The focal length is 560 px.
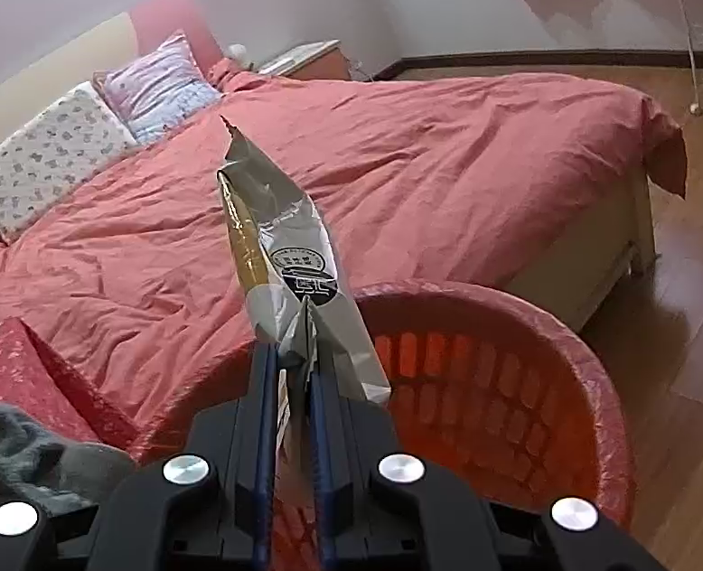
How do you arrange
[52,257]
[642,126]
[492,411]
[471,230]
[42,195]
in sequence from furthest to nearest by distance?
[42,195], [52,257], [642,126], [471,230], [492,411]

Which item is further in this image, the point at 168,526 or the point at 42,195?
the point at 42,195

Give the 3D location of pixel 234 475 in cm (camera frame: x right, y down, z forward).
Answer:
(-1.7, 2.9, 8.0)

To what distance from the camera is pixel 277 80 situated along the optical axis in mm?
2031

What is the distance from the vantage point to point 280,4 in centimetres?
257.2

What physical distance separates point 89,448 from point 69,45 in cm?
237.9

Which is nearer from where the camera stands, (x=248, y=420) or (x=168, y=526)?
(x=168, y=526)

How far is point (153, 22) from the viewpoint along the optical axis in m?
2.154

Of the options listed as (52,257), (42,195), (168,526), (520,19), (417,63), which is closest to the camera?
(168,526)

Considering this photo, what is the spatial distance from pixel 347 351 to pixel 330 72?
2.487 metres

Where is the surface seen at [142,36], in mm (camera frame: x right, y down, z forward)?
(-905, -1078, 2138)

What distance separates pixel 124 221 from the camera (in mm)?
1448

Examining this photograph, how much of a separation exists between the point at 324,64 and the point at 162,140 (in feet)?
2.787

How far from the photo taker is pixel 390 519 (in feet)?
0.245

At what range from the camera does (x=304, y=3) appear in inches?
104.50

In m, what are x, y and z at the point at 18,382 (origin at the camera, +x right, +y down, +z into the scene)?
(-0.282, 0.091, 0.413)

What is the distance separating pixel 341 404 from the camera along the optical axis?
10.0 cm

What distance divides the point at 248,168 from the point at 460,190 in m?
0.760

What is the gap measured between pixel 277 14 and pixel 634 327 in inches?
90.75

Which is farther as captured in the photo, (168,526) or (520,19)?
(520,19)

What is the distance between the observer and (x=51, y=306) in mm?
1157

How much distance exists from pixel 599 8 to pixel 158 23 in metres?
1.951

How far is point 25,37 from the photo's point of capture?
1.897 m
